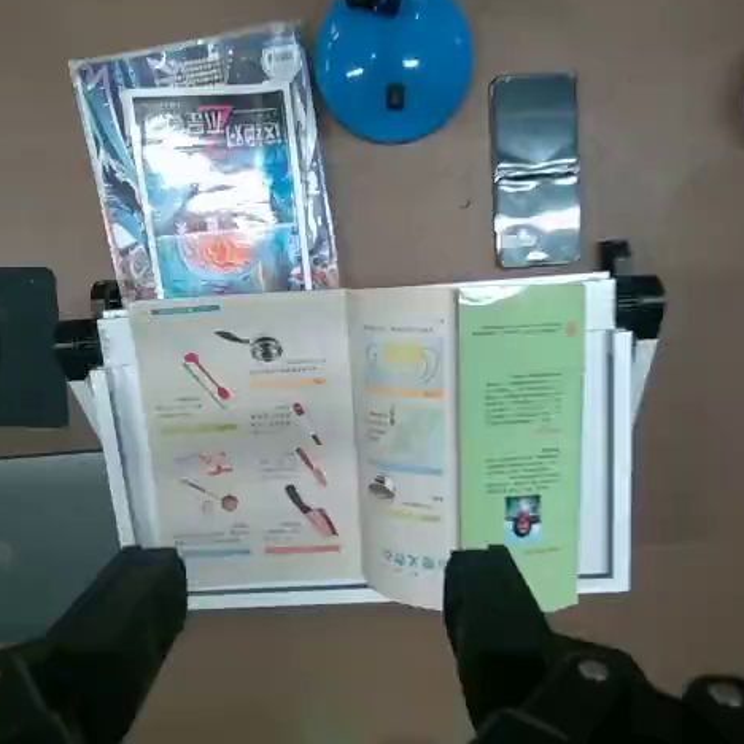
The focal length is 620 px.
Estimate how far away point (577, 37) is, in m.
0.533
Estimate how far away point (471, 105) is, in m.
0.550
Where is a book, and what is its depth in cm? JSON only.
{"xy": [342, 434], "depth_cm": 48.2}
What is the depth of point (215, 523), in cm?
50.5
